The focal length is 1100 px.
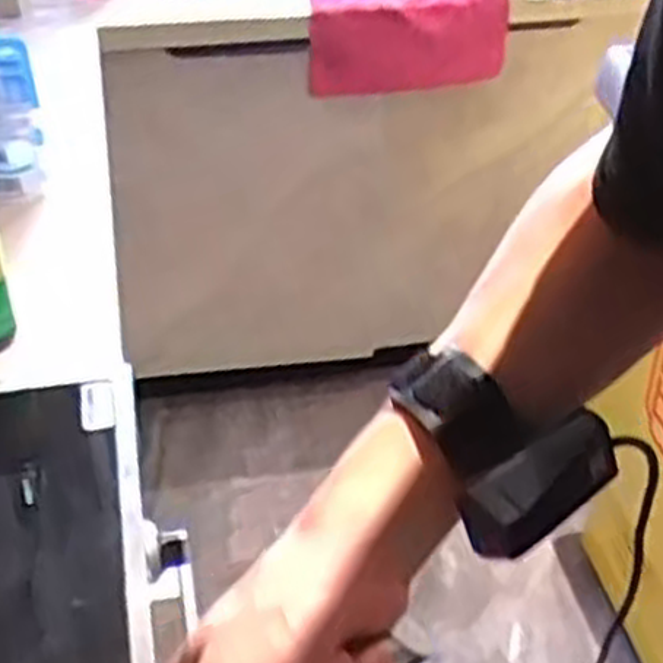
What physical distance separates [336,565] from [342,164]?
58.82 inches

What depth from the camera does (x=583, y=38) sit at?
1.848 metres

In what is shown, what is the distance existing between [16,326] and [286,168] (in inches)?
32.72

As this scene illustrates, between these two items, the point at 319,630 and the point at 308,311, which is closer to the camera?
the point at 319,630

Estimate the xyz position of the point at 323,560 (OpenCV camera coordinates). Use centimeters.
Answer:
(-0.3, 9.0, 42.9)

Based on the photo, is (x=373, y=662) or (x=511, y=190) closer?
(x=373, y=662)

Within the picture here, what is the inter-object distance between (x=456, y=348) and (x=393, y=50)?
1409 mm

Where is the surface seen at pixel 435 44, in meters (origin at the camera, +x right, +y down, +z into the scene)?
(0.173, -0.473, 1.817)

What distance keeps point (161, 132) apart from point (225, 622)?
1.429m

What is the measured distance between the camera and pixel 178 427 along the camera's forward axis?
7.305 feet

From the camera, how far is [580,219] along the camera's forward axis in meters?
0.462

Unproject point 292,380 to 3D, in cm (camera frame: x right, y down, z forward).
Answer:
(-8.0, 10.2, 230.1)

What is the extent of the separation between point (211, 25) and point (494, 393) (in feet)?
4.657

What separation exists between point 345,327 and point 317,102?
0.465 metres

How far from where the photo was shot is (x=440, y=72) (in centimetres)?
184.1

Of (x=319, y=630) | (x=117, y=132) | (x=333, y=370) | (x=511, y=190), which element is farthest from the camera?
(x=333, y=370)

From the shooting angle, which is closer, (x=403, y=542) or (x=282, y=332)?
(x=403, y=542)

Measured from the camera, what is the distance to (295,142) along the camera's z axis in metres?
1.838

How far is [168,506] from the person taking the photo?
2.068 metres

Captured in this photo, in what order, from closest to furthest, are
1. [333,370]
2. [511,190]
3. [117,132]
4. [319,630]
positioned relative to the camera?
[319,630] → [117,132] → [511,190] → [333,370]

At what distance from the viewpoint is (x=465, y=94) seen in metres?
1.867

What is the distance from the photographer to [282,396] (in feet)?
7.471

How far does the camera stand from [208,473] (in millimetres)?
2105
